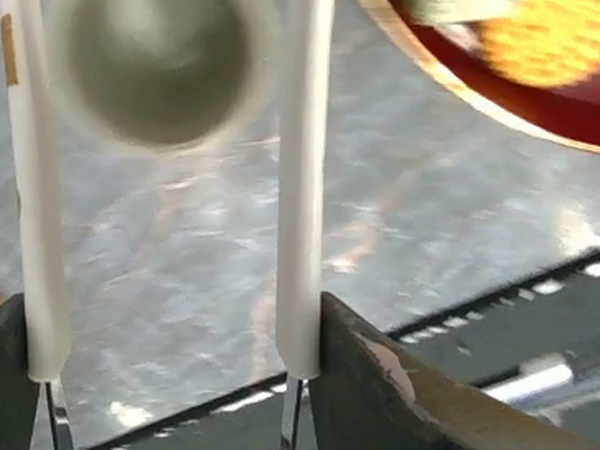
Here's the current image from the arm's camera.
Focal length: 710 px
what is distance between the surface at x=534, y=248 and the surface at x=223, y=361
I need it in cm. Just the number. 14.6
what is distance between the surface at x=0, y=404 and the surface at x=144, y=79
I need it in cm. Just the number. 15.8
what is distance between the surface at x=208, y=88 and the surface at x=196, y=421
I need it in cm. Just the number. 18.6
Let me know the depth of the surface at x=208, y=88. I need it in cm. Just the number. 24.3
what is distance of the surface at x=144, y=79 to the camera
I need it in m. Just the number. 0.243
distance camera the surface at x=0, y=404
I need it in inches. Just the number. 4.2
